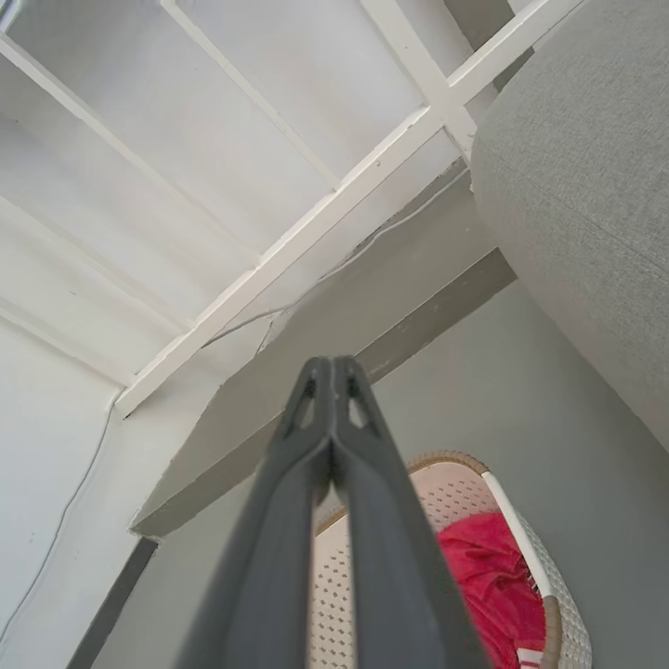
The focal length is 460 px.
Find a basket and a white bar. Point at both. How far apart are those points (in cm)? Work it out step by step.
Basket: pixel (457, 486), depth ≈ 44.4 cm
White bar: pixel (420, 126), depth ≈ 68.3 cm
Offset across the image ≈ 46.0 cm
Depth offset = 68.3 − 44.4 = 23.9 cm
Straight-line distance = √(offset across the image² + depth offset²) = √(46.0² + 23.9²) = 51.8 cm
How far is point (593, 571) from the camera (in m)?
0.410
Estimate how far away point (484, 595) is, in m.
0.396
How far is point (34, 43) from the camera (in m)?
0.778
